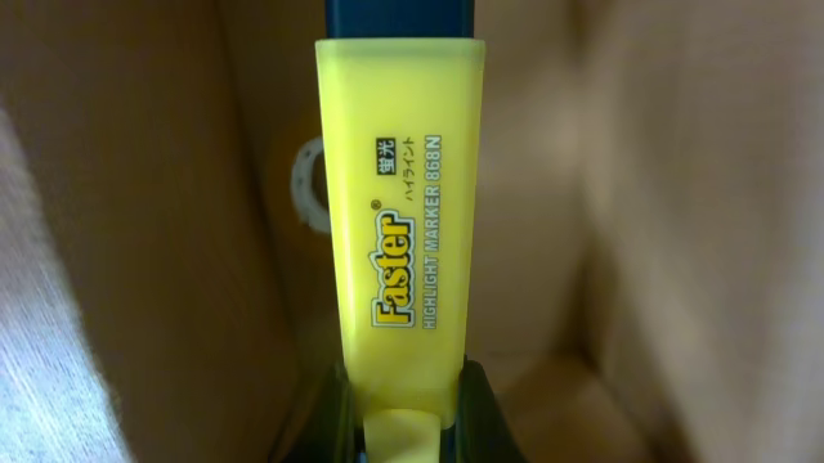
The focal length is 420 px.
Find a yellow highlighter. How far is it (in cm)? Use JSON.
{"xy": [399, 53], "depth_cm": 6.0}
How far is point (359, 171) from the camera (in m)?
0.066
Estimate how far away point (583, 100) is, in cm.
16.2
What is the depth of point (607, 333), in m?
0.163
